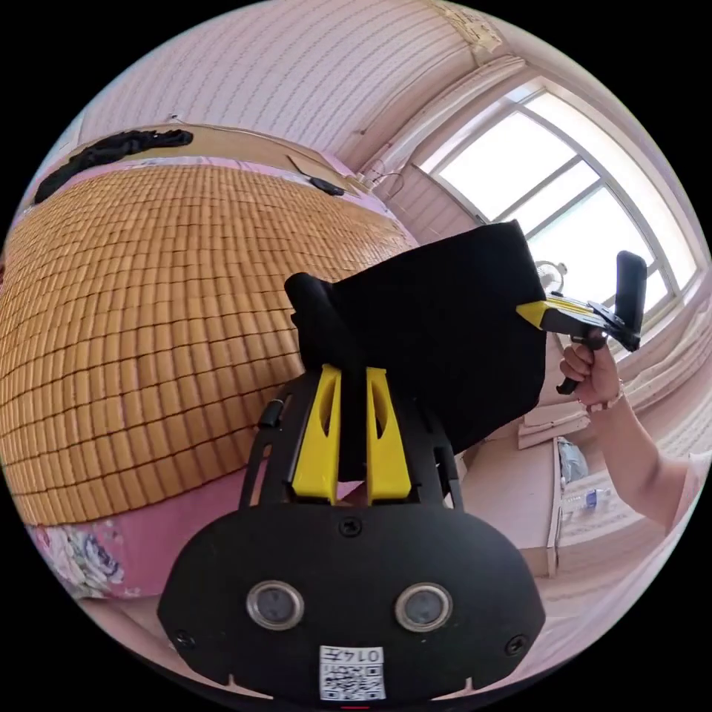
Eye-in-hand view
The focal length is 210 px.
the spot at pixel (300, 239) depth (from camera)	51 cm.
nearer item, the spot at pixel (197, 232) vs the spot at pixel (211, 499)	The spot at pixel (211, 499).
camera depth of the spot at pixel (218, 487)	19 cm.
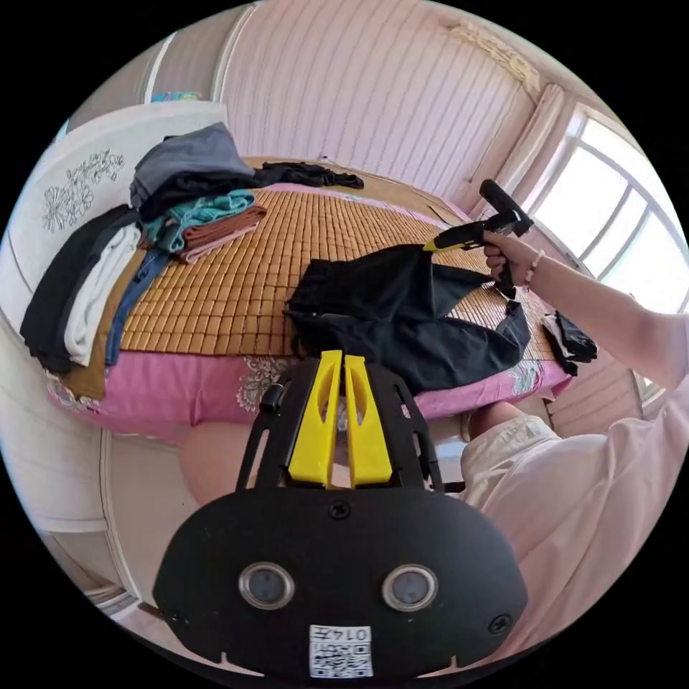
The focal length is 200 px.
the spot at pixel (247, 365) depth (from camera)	35 cm.
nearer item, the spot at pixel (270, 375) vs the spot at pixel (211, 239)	The spot at pixel (270, 375).
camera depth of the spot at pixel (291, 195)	82 cm.
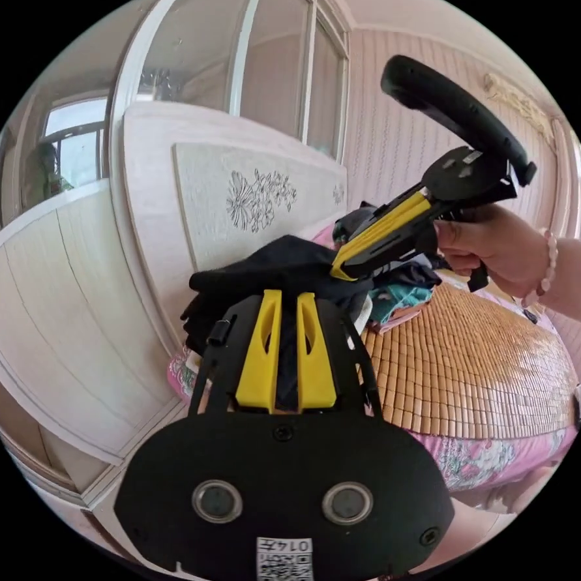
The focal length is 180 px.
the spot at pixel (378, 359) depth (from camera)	49 cm.
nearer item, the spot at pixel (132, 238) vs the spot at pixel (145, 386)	The spot at pixel (132, 238).
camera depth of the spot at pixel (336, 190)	151 cm.
